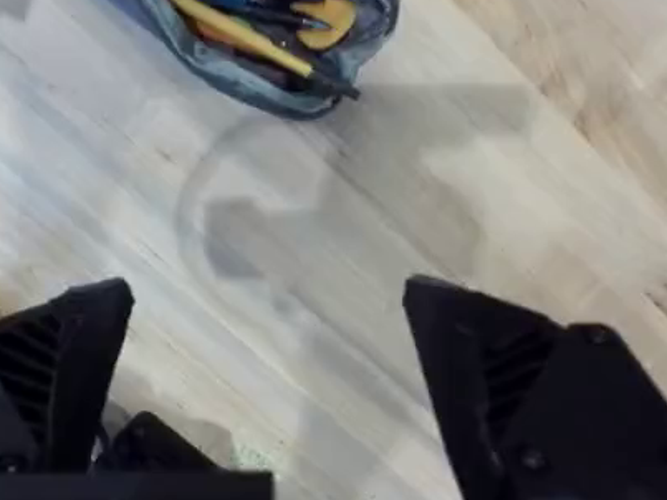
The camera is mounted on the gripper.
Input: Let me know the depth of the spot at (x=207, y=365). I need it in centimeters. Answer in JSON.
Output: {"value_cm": 47.5}
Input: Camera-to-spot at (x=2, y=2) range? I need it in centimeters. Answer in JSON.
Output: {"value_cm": 39.4}
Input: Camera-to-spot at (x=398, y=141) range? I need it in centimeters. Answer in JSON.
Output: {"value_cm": 44.0}
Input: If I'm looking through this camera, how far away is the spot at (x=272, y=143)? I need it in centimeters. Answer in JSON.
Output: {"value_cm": 43.4}
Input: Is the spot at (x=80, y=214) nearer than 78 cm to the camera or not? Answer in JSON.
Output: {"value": true}
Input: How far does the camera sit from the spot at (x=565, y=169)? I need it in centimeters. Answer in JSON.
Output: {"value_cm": 45.4}
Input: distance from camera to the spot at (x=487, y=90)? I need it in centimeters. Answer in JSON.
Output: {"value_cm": 43.5}
